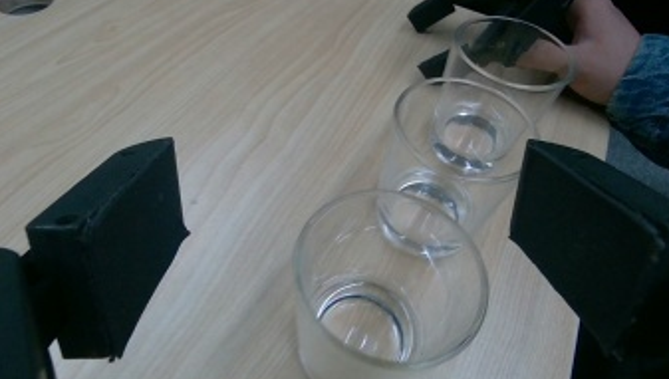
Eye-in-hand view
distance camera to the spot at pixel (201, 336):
22.3 cm
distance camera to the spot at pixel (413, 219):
19.1 cm
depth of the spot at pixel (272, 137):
31.3 cm
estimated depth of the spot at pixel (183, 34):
37.9 cm
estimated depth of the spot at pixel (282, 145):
30.9 cm
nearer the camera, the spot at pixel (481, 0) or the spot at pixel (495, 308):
the spot at pixel (495, 308)
